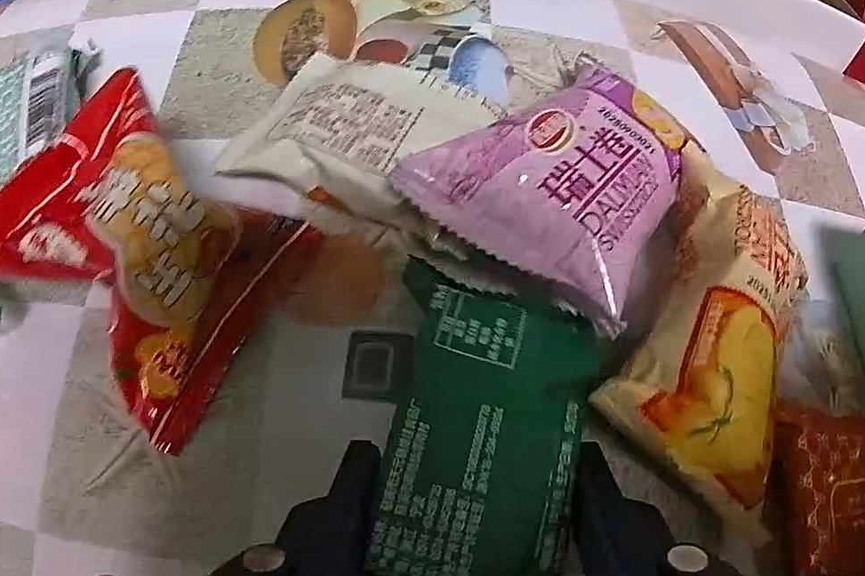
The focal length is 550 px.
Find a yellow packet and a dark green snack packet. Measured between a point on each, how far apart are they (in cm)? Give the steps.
Yellow packet: at (691, 395), depth ≈ 10.8 cm
Dark green snack packet: at (483, 443), depth ≈ 10.9 cm
Gap across the image ≈ 4.5 cm
Depth gap = 10.9 - 10.8 = 0.1 cm
Total distance = √(gap across the image² + depth gap²) = √(4.5² + 0.1²) = 4.5 cm
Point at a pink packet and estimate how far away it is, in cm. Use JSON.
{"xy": [562, 189], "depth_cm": 12.4}
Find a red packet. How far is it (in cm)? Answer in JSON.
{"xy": [103, 205], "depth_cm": 9.3}
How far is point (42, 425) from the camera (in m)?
0.113
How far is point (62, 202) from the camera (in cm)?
9.6
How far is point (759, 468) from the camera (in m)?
0.111
